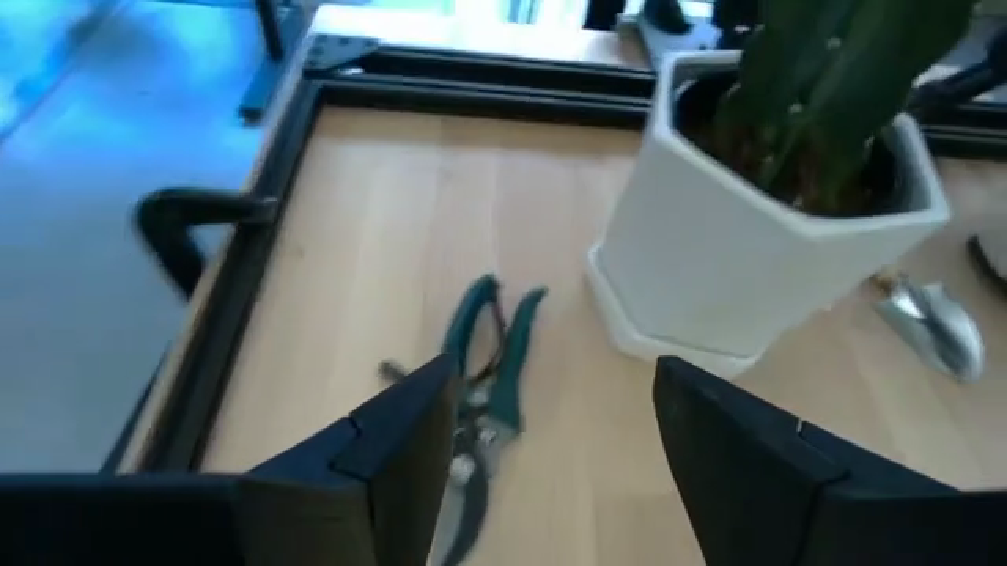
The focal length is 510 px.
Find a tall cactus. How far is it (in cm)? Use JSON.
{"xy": [837, 55], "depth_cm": 18.5}
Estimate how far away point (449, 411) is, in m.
0.093
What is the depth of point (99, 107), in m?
1.699
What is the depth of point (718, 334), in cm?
27.7
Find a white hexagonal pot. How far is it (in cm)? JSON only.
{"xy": [718, 266], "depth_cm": 22.9}
